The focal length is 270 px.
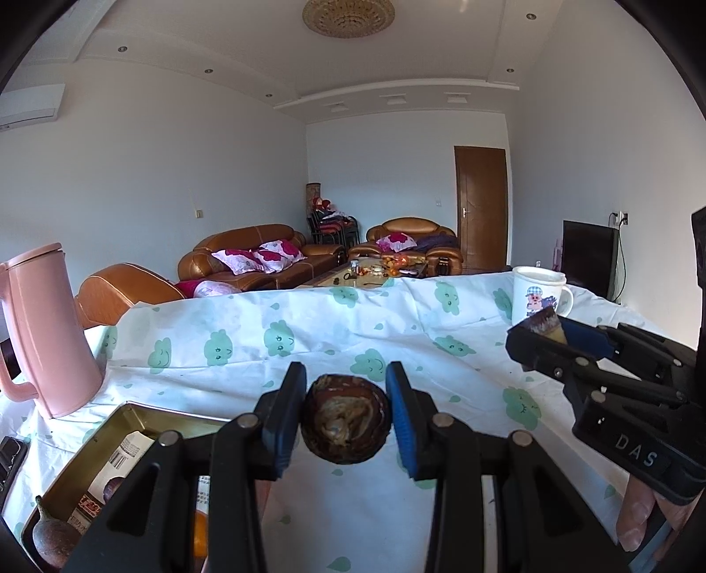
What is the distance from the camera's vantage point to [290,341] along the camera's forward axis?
37.1cm

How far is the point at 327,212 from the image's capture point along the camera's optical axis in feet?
13.832

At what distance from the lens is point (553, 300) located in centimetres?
33.1

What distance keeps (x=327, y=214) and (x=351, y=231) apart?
47.8cm

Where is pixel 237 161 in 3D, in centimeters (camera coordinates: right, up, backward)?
(-139.2, 181.2, -295.1)

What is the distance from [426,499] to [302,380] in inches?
5.33

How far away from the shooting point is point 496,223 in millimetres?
3770

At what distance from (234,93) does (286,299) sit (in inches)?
148.97

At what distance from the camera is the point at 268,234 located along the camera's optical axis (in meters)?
3.264

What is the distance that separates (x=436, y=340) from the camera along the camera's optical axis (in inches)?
14.99

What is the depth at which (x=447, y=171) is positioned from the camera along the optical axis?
3.785 meters

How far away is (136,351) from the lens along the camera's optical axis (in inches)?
12.64

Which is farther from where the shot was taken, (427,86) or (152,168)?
(427,86)

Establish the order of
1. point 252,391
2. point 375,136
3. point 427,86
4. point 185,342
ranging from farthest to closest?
point 375,136, point 427,86, point 185,342, point 252,391

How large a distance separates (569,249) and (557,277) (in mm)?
1827

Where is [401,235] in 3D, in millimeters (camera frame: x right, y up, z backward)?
(777, 920, -3627)

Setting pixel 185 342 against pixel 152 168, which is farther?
pixel 152 168

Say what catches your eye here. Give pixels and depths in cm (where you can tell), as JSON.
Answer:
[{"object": "cloud-print cloth", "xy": [309, 335], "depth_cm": 38.6}, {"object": "pink kettle", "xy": [40, 331]}, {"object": "gold metal tin", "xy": [90, 457]}, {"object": "whole brown fruit", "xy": [53, 538]}]
